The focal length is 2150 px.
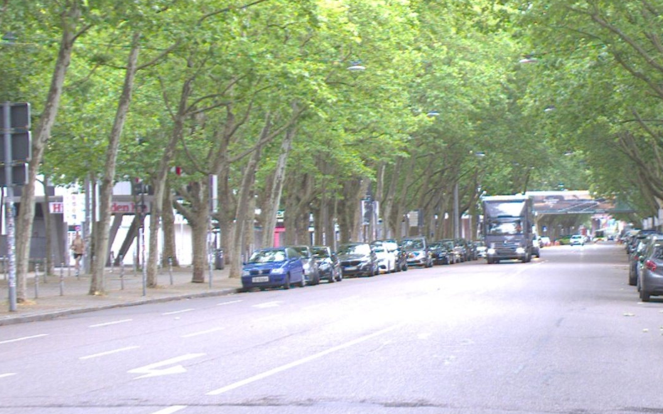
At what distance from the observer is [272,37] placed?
67687 millimetres

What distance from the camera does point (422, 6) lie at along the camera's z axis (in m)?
77.5

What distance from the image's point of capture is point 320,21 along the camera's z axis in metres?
68.1

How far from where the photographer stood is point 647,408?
18.8 m

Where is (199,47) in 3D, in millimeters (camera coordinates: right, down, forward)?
(-4021, -4800, 65601)

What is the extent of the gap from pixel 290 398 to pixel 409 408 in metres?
1.65

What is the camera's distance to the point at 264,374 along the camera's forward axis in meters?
22.6

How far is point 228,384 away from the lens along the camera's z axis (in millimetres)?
21382

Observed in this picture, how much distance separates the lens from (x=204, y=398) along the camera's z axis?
63.4 feet

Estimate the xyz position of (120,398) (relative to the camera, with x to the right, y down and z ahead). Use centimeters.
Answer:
(-193, 174, 1971)

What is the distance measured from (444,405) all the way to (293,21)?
168ft

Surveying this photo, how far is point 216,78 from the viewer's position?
215ft

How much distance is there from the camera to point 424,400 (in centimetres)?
1861

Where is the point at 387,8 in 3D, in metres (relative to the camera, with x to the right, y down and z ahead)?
(1.87, -6.63, 72.44)
